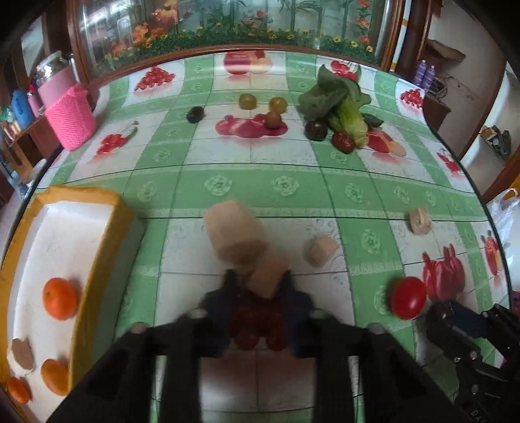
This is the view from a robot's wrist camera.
Query: If you numbered the beige chunk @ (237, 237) and the red tomato @ (409, 295) from left to right, which would get number 1: the red tomato @ (409, 295) or the beige chunk?
Result: the beige chunk
Query: If a flashlight at the beige chunk were aimed straight at the red tomato @ (409, 295), which way across the photo would its beam point, right or left?
Result: right
